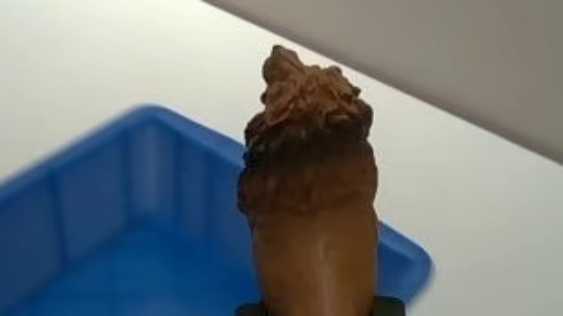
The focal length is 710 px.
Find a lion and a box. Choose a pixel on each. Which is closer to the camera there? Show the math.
Lion: at (311, 235), depth ~ 16.0 cm
Box: at (33, 206), depth ~ 33.2 cm
Compare the depths: 16.0 < 33.2
Closer: lion
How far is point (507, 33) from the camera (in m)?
0.498
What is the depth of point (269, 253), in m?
0.163
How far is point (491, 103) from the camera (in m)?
0.531
